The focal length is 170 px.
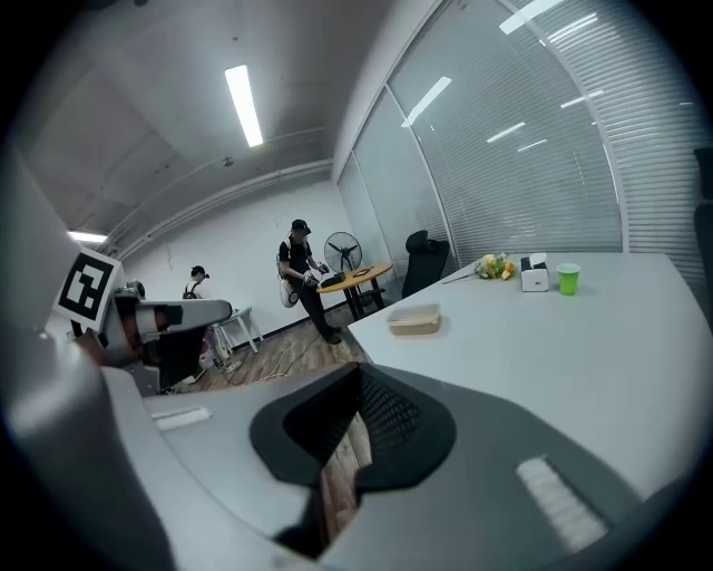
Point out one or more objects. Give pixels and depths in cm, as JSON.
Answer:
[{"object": "tan box", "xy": [413, 321], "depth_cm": 46.1}]

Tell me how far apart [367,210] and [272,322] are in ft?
8.650

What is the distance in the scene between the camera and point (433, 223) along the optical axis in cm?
128.5

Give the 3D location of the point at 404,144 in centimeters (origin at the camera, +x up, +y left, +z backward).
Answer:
(117.3, -38.3, -116.1)

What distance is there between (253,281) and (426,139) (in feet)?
10.761

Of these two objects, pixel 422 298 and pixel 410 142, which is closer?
pixel 422 298

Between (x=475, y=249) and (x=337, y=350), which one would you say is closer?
(x=475, y=249)

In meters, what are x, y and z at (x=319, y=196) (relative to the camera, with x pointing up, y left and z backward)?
(1.671, 0.778, -2.999)

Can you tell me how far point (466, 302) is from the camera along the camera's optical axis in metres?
0.523

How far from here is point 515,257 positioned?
702 mm

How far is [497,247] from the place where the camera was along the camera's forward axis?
863mm

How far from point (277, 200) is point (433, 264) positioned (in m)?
3.047

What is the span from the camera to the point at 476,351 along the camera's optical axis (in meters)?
0.314

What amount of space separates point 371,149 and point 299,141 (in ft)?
5.383

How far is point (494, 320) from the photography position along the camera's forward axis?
14.77 inches

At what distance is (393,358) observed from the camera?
0.407 meters

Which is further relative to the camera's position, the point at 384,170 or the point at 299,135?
the point at 299,135

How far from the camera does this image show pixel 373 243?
8.204 feet
